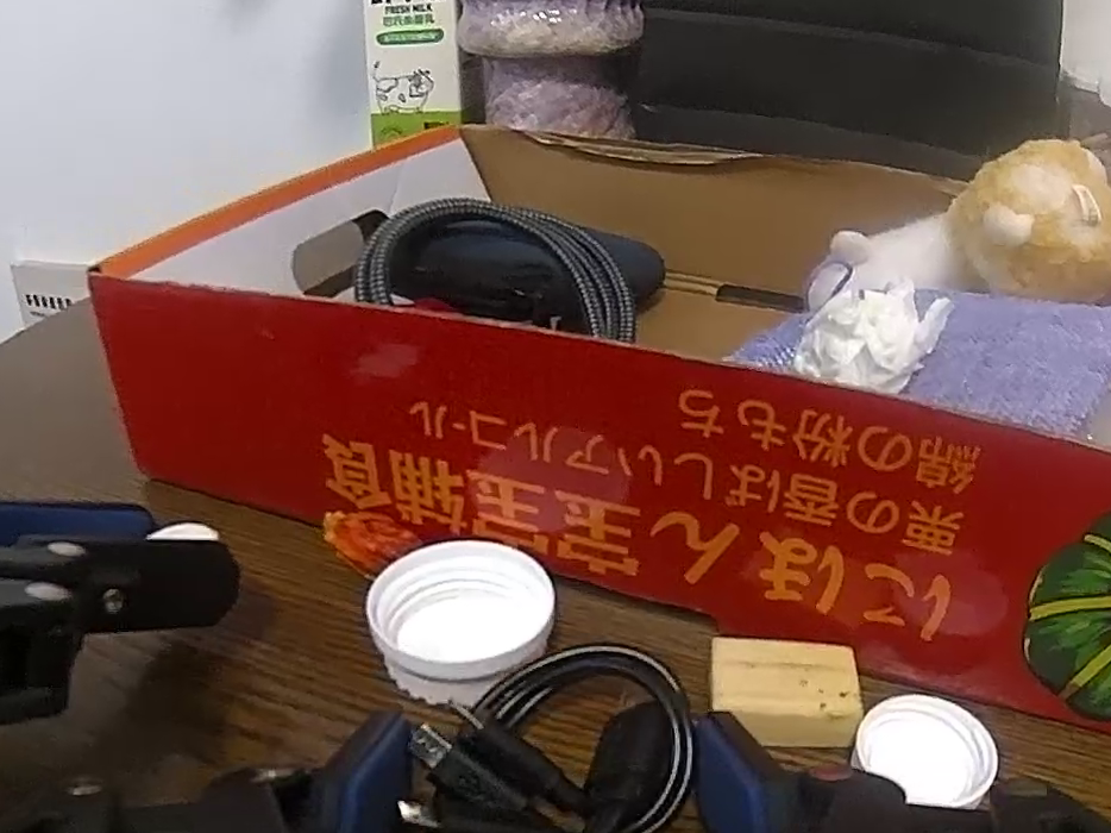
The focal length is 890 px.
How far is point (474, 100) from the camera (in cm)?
61.0
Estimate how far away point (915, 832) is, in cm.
8.5
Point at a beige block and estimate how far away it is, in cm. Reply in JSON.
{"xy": [785, 677], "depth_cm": 17.8}
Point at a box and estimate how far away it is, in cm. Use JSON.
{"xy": [672, 496], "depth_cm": 18.6}
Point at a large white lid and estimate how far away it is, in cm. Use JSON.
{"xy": [460, 609], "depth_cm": 19.7}
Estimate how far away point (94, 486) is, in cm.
27.2
